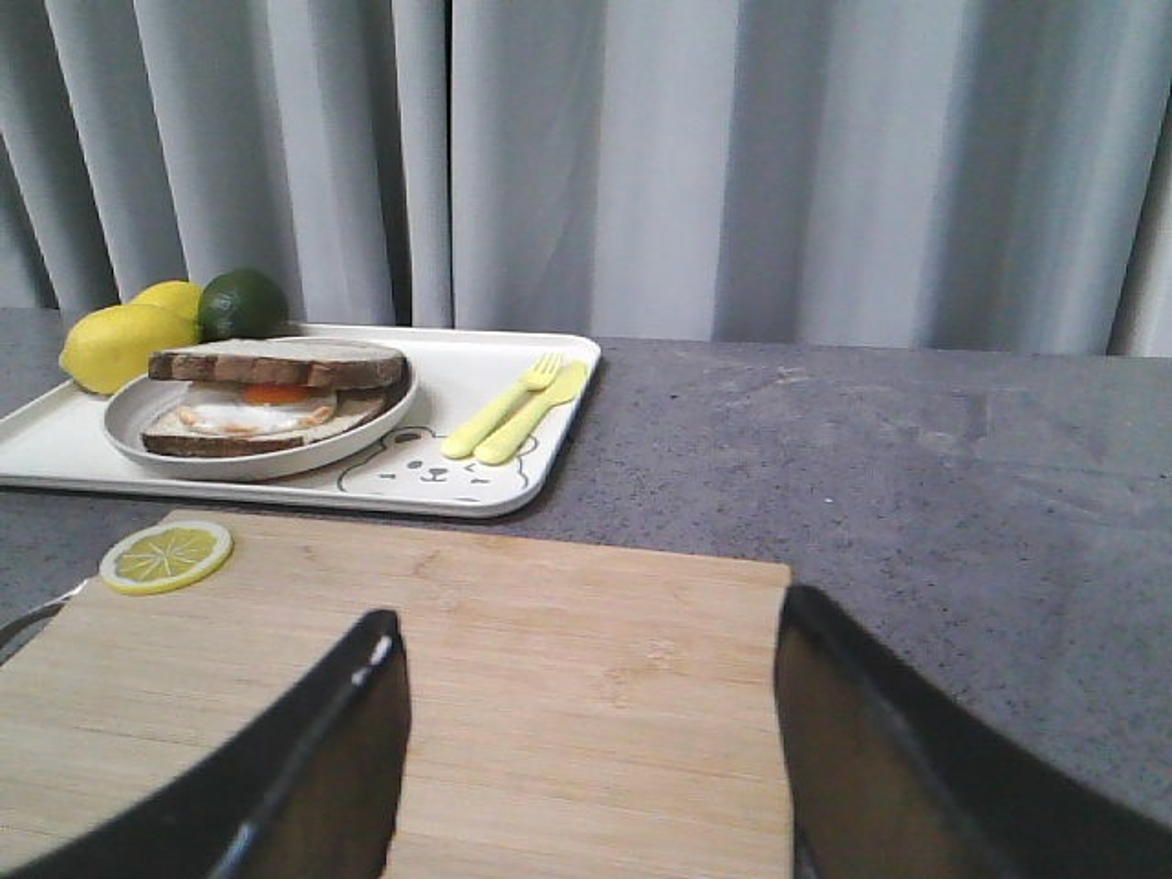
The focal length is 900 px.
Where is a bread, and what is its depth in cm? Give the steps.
Pixel: (339, 365)
Edge pixels: (153, 354), (403, 367)
Size in the image = √((403 − 153)² + (367 − 354)²) = 250 px
True size ≈ 15.8 cm
Distance from the camera = focal length × true size ÷ size in the image = 900 × 15.8 ÷ 250 = 56.9 cm
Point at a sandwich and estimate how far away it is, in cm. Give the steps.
Pixel: (262, 394)
Edge pixels: (177, 399), (404, 394)
Size in the image = √((404 − 177)² + (399 − 394)²) = 227 px
True size ≈ 14.5 cm
Distance from the camera = focal length × true size ÷ size in the image = 900 × 14.5 ÷ 227 = 57.5 cm
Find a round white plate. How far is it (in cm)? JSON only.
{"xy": [143, 398], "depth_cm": 61.8}
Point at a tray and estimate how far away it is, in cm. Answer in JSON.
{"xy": [55, 447], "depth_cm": 58.9}
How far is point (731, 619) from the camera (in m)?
0.391
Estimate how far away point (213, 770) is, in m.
0.078
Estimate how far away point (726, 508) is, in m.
0.507
